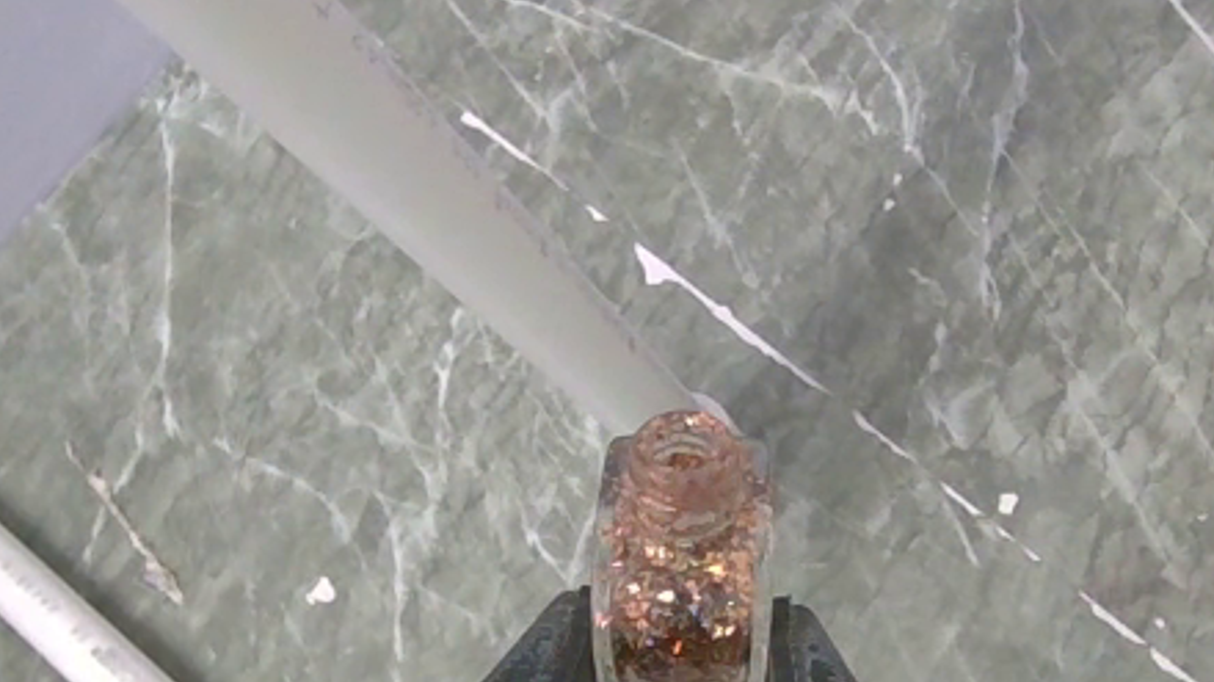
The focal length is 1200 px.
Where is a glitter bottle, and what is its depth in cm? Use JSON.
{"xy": [682, 539], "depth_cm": 13.4}
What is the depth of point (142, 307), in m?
0.527
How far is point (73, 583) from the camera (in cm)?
49.3
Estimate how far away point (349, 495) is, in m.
0.466
